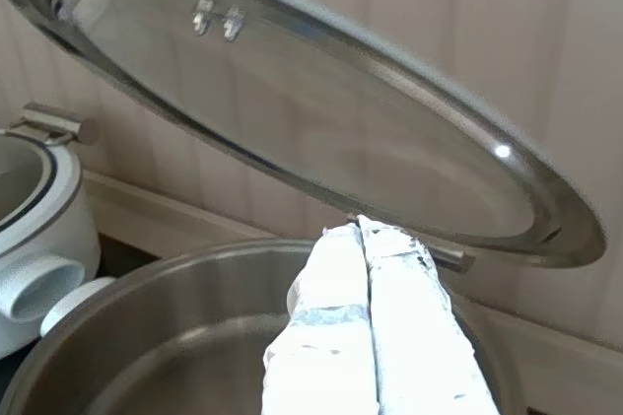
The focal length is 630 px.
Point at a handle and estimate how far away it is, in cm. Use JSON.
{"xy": [76, 298], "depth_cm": 50.2}
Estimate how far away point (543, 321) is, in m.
0.551
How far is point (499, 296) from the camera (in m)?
0.564
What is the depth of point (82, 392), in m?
0.469
